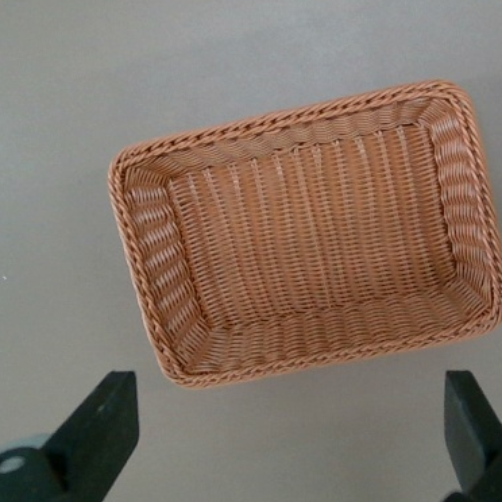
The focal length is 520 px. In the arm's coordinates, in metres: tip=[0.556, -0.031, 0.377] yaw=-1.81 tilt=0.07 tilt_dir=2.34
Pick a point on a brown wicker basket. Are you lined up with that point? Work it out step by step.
Brown wicker basket: at (296, 120)
Where the gripper would land: (330, 190)
Gap right in the picture ≈ -0.028 m
Gap up in the picture ≈ 0.073 m
Picture right, in the arm's axes = (cos(yaw), sin(yaw)) = (cos(-1.81), sin(-1.81)) = (-0.237, -0.972)
Picture up, in the arm's axes = (-sin(yaw), cos(yaw)) = (0.972, -0.237)
Move = gap right · picture right + gap up · picture up = -0.028 · (-0.237, -0.972) + 0.073 · (0.972, -0.237) = (0.078, 0.010) m
Target = tip + move = (0.556, -0.031) + (0.078, 0.010) = (0.634, -0.021) m
Distance to move = √(0.078² + 0.010²) = 0.079 m
Lined up (within 0.02 m)? 0.079 ≥ 0.02, so no
